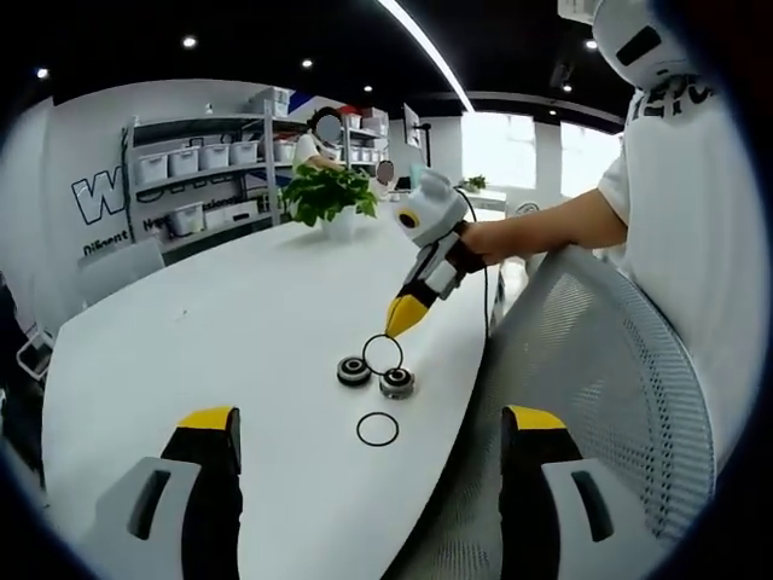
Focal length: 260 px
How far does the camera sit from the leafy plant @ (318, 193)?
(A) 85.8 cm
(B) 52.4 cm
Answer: A
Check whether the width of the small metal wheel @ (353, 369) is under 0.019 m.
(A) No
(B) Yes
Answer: A
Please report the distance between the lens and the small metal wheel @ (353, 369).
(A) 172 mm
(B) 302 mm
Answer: B
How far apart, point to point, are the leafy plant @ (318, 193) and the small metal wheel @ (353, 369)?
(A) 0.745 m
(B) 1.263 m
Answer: A
